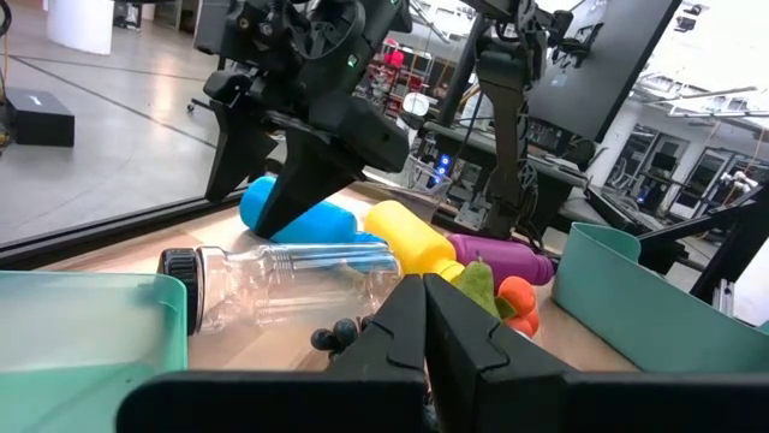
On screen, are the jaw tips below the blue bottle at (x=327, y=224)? Yes
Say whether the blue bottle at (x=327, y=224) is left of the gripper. Yes
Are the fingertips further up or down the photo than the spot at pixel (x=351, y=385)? Up
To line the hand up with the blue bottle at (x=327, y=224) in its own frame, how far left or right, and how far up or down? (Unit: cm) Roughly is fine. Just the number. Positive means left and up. 8, -11
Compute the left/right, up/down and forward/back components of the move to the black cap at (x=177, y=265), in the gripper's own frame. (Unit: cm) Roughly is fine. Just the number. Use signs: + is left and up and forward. 17, -7, 16
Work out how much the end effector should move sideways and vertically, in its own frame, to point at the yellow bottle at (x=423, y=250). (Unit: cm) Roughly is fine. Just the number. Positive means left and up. -3, -14
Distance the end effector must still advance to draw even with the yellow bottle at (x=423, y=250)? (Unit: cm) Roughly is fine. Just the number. 33
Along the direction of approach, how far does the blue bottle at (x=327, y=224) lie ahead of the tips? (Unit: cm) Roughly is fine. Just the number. 34
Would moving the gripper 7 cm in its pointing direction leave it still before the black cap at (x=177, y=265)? Yes
